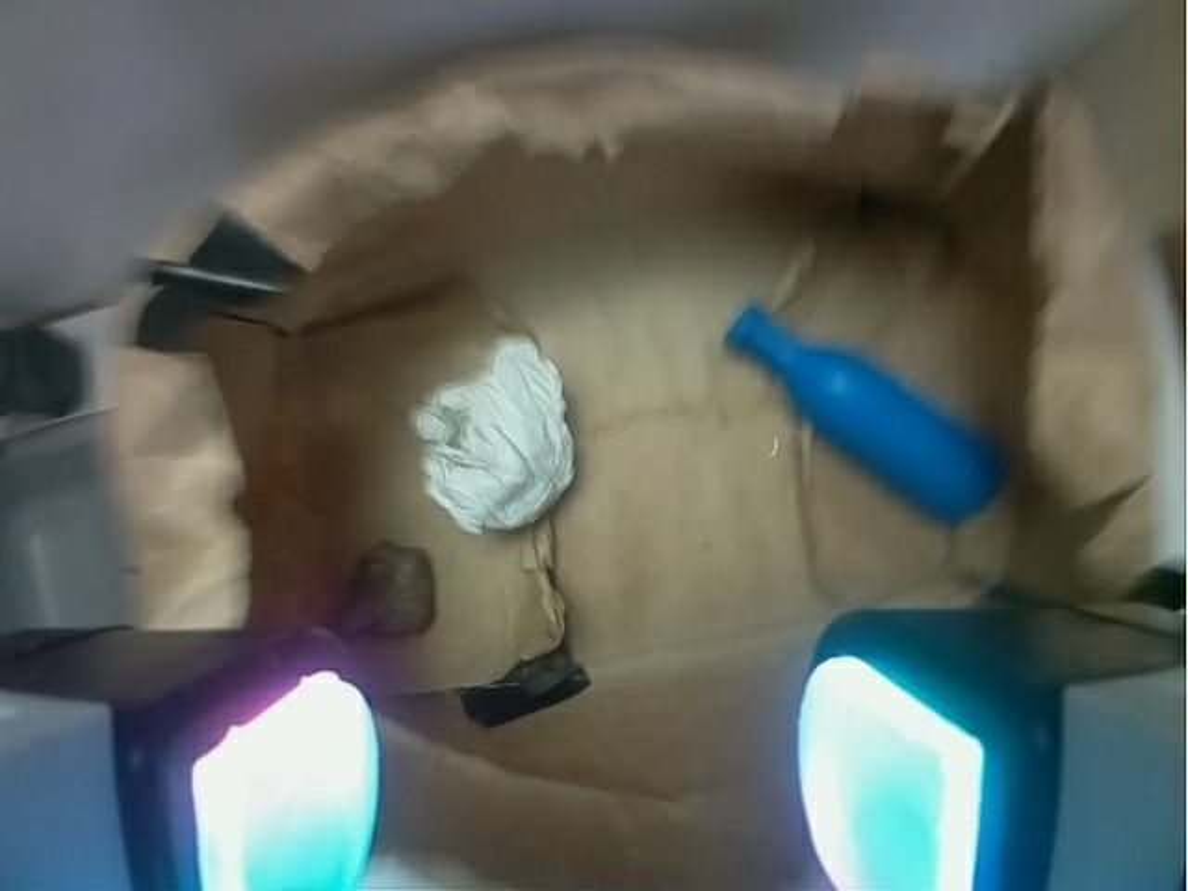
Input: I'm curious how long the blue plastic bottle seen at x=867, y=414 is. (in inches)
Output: 4 inches
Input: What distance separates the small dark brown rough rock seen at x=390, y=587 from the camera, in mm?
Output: 228 millimeters
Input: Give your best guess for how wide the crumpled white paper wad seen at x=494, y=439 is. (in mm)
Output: 57 millimeters
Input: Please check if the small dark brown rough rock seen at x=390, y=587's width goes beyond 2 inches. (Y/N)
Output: N
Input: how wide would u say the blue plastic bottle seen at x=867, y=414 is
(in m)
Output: 0.03 meters
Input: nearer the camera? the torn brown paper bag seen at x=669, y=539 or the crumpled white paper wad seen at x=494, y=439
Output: The crumpled white paper wad
